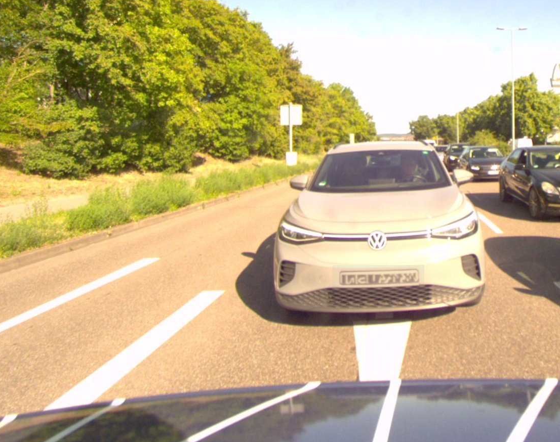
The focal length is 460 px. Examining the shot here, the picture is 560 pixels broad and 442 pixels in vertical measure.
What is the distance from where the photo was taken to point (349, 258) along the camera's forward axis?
3.69m

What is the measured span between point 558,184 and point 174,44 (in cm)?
1457

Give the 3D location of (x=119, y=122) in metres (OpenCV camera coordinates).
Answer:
(-5.51, -3.67, 18.40)

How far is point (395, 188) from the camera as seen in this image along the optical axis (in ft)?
15.8

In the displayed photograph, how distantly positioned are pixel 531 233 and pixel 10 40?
19173mm

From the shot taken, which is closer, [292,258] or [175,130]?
[292,258]

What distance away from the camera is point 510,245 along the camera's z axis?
6.97 meters

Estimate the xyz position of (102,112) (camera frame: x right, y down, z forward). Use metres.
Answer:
(-5.68, -3.74, 17.11)

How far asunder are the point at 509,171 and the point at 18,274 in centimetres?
947

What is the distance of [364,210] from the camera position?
4364mm

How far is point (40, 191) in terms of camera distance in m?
15.5

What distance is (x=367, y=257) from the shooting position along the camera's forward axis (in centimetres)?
363

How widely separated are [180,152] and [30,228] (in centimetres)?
1291

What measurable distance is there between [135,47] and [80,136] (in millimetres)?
3372

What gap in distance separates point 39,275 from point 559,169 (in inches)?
396

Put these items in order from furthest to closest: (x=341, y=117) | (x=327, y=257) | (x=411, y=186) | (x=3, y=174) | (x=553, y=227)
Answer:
(x=341, y=117) → (x=3, y=174) → (x=553, y=227) → (x=411, y=186) → (x=327, y=257)

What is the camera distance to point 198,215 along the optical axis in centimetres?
1347

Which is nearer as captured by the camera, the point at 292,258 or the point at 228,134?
the point at 292,258

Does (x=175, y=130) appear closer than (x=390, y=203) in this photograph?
No

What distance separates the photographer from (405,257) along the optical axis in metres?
3.56

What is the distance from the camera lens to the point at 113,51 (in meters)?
15.6

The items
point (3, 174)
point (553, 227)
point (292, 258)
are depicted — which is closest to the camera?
point (292, 258)

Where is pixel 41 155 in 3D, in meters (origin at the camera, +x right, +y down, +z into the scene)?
(-7.04, -2.20, 16.51)
